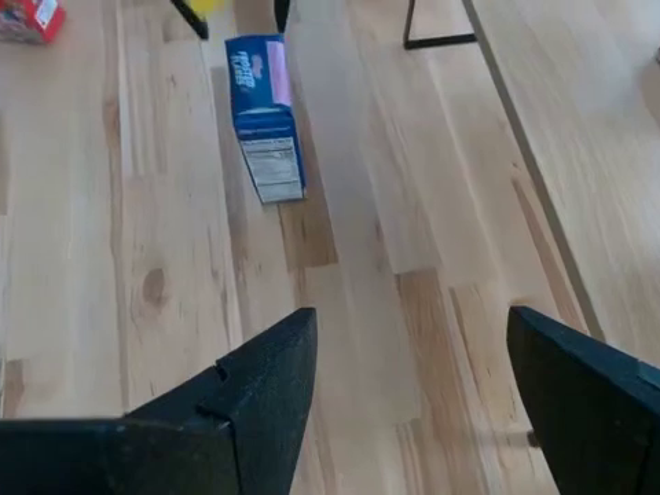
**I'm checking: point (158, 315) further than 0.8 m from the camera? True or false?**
False

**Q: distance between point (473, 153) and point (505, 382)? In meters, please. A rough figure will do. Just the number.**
0.22

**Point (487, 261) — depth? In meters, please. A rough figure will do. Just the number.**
0.39

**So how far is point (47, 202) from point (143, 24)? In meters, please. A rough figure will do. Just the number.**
0.22

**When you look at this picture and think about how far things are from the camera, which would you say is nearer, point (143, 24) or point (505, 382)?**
point (505, 382)

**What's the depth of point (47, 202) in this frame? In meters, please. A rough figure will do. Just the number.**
0.41

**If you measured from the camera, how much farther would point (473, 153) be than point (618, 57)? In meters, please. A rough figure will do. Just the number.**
0.15

